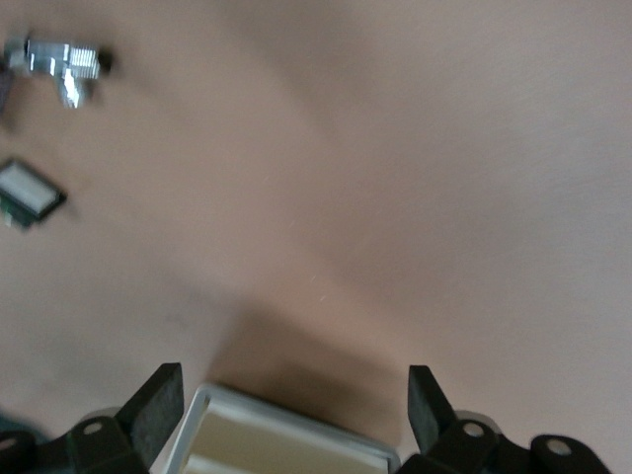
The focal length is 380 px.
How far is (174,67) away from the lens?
24.6 cm

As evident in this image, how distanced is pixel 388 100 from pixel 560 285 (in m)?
0.20

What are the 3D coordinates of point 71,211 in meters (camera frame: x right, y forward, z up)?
(-0.222, 0.341, 0.026)

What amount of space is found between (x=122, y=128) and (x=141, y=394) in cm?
22.3

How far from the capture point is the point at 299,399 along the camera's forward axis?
0.47m

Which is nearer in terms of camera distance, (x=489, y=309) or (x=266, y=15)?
(x=266, y=15)

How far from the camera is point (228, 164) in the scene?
0.28 metres

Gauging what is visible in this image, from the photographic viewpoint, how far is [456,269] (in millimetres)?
307

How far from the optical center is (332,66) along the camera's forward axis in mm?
230

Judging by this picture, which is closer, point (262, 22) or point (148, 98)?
point (262, 22)

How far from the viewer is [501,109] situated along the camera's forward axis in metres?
0.23

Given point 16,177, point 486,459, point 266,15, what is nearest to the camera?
point 486,459

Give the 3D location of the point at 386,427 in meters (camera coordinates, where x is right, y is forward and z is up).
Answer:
(0.085, 0.479, -0.234)

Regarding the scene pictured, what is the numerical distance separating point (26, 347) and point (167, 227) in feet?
1.13

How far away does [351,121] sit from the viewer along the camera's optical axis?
24.9 centimetres

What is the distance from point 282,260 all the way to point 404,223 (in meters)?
0.11

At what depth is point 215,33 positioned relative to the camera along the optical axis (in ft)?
0.75
